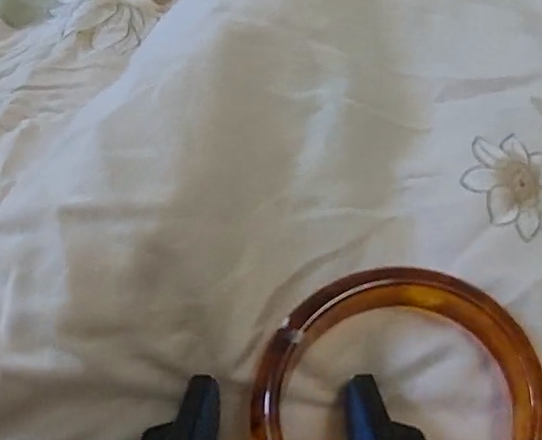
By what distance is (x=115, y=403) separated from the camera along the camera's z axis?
3.48 inches

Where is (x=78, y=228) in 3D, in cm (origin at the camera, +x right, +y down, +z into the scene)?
(-4.3, 0.1, 9.6)

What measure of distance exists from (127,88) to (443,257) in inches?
3.95

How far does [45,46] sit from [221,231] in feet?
0.49

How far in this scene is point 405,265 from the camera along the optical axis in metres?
0.12

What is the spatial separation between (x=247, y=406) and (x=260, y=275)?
3.1cm

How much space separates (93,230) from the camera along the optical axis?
0.316 ft

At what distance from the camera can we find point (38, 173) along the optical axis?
107 millimetres

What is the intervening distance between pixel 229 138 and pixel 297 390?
0.214 feet

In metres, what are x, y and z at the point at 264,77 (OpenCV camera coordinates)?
(-0.002, -0.043, 0.134)

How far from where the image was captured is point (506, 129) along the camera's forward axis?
0.15 meters

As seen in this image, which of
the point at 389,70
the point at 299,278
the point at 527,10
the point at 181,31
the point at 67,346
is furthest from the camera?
the point at 527,10

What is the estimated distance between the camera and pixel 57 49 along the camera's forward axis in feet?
0.60

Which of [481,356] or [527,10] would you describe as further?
[527,10]

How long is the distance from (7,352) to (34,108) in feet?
0.36

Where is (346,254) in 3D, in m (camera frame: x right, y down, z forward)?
(0.019, 0.009, 0.116)

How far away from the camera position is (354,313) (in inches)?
4.22

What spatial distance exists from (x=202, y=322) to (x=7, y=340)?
0.142ft

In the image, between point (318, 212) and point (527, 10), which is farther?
point (527, 10)

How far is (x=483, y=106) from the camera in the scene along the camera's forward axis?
0.15 meters

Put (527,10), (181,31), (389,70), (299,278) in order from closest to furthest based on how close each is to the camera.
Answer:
1. (299,278)
2. (181,31)
3. (389,70)
4. (527,10)

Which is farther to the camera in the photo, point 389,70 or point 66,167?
point 389,70

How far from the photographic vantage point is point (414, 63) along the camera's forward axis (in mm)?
172
